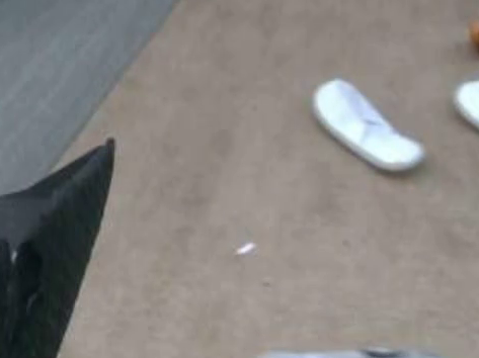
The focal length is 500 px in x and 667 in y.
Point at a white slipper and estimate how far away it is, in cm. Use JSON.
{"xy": [341, 107], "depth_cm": 89.7}
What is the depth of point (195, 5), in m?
1.39
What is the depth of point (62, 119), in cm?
104.2
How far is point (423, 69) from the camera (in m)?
1.02
